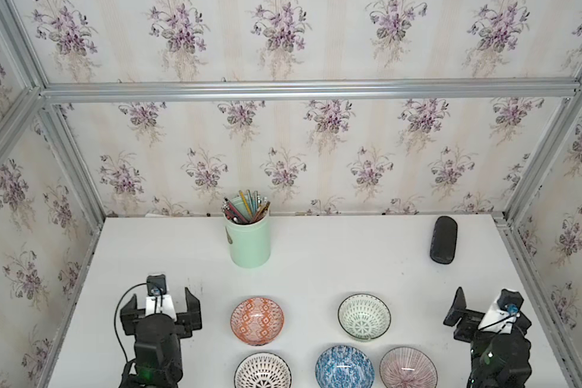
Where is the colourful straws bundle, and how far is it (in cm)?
(248, 207), 107.2 cm
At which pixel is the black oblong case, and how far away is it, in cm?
(445, 232), 118.3 cm
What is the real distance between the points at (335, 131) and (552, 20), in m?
0.50
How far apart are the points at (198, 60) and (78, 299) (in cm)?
64.0
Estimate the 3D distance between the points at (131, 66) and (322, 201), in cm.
58.6
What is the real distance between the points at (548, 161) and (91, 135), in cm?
115.6
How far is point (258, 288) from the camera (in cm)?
109.1
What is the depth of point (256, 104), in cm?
102.9
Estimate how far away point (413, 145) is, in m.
1.11
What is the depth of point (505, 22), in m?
0.89
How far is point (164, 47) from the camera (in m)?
0.92
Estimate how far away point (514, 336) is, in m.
0.68
